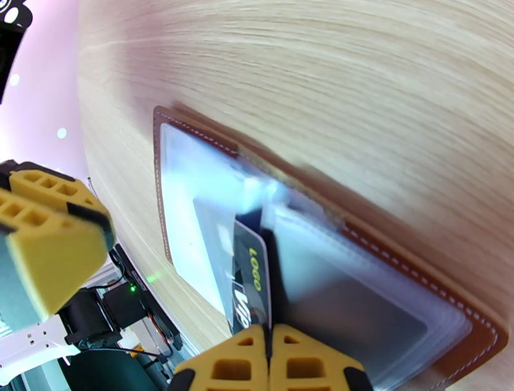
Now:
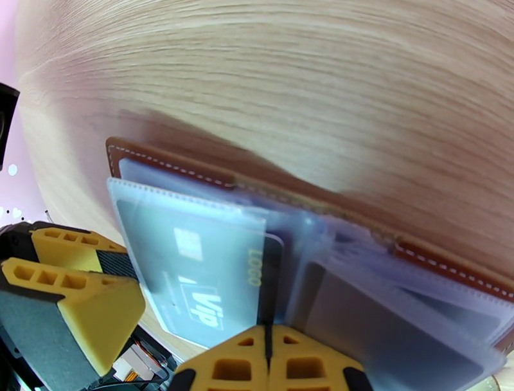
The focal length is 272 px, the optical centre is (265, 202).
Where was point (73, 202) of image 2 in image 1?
[116, 173]
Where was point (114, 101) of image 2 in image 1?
[165, 91]
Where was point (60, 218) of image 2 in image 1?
[101, 187]
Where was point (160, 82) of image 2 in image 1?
[202, 83]
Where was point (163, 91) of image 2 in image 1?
[204, 91]
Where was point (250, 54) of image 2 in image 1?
[270, 72]
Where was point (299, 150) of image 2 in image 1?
[298, 155]
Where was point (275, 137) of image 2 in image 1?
[282, 142]
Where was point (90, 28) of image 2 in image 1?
[150, 24]
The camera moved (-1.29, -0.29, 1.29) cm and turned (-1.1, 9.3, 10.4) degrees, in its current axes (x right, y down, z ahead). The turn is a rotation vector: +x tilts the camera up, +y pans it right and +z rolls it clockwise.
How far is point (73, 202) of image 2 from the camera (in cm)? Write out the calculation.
In image 1: (116, 173)
Lens distortion: too large to triangulate
Depth: about 19.7 cm
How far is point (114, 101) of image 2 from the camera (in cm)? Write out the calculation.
In image 1: (165, 91)
Lens distortion: too large to triangulate
Depth: about 9.1 cm
